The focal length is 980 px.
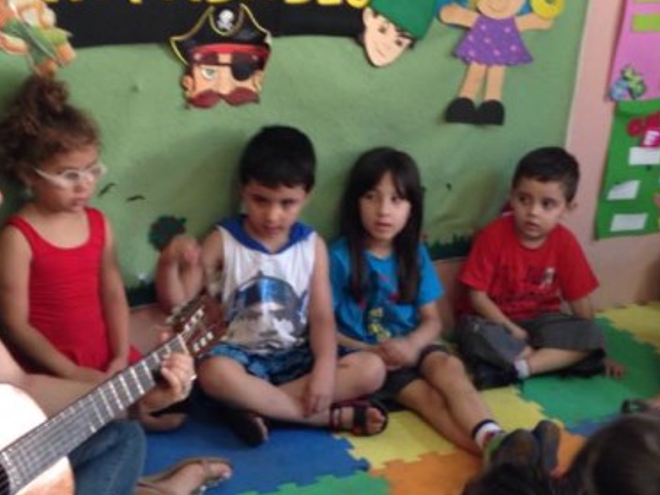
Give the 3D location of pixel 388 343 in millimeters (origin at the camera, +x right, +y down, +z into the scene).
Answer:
(169, 281, 2855)

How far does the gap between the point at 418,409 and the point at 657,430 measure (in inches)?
51.0

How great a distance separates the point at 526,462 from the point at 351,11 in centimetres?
164

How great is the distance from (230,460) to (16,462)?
0.83 meters

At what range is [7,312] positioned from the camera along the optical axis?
237cm

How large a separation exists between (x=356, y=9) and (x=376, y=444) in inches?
46.3

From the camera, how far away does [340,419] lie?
265cm

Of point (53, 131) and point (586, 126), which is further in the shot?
point (586, 126)

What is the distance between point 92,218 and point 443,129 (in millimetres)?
1103

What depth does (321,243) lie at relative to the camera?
279 centimetres

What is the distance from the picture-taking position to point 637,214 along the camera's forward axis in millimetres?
3443

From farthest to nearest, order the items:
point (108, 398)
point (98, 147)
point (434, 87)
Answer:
point (434, 87), point (98, 147), point (108, 398)

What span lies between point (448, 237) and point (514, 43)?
2.06 feet

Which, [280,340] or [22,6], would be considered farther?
[280,340]

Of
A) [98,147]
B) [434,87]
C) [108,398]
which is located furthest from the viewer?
[434,87]

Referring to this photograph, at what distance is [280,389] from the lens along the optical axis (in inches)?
105

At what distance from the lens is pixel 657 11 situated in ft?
10.3

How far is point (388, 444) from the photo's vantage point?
2.63 meters

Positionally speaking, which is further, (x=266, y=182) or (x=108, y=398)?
(x=266, y=182)

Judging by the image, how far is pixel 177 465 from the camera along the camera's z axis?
2.35 m

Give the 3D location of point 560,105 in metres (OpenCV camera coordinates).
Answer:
(0.72, -0.45, 3.12)

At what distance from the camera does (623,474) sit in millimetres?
1435

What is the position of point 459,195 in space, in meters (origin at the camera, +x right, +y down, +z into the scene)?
(0.40, -0.16, 3.09)
